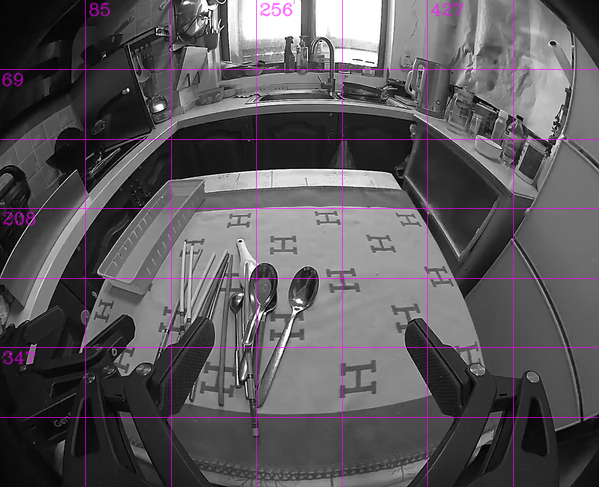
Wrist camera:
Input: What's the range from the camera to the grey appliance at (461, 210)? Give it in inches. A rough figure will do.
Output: about 26 inches
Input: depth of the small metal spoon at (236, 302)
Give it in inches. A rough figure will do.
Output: about 12 inches
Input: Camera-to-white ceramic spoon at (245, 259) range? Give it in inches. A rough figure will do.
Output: about 14 inches
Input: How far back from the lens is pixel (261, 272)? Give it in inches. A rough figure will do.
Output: about 13 inches
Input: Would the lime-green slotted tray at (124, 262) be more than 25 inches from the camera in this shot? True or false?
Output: false
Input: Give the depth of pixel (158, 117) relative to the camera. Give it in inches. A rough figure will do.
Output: about 31 inches
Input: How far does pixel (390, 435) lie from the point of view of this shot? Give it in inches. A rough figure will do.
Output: about 8 inches
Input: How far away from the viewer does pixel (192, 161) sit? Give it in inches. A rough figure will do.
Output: about 37 inches
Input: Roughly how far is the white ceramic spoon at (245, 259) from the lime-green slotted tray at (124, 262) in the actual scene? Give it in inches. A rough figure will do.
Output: about 11 inches
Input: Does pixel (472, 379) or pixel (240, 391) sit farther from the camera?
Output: pixel (240, 391)
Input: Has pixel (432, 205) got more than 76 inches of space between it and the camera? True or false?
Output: false
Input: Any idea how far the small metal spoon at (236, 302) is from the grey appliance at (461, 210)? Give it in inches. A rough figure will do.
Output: about 30 inches
